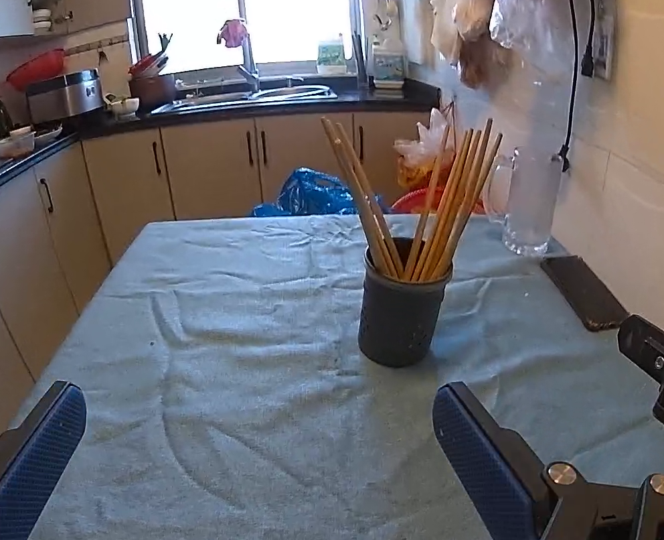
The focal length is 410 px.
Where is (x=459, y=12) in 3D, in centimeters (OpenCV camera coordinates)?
(36.3, -66.0, 89.2)

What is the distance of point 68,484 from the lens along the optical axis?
9.58 inches

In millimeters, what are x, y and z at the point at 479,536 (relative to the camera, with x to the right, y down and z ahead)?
(114, 187, 236)

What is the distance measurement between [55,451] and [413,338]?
32.8 cm

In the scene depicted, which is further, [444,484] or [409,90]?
[409,90]

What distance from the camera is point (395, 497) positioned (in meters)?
0.269

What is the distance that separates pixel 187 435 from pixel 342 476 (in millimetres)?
131

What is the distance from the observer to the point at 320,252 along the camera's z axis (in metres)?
0.585

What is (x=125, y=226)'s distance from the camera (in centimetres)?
159.4

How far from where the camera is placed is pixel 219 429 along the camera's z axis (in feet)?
1.039

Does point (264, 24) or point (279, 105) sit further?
point (264, 24)

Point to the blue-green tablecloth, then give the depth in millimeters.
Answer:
(264, 422), 327 millimeters

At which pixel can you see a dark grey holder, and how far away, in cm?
(403,313), 35.8 cm

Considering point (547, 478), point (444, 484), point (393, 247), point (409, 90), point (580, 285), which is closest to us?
point (547, 478)

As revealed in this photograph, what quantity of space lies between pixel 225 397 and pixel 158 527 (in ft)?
0.454

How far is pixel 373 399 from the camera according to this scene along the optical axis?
1.169 ft

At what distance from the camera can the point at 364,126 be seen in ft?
4.886

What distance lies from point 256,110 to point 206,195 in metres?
0.398

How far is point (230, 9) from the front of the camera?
1.735 meters
